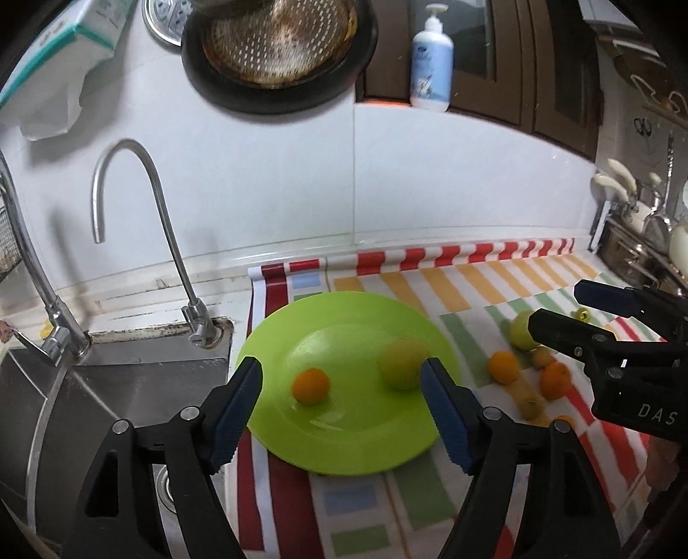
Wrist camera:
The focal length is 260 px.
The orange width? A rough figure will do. Close to 35 mm.
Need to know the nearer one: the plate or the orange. The plate is closer to the camera.
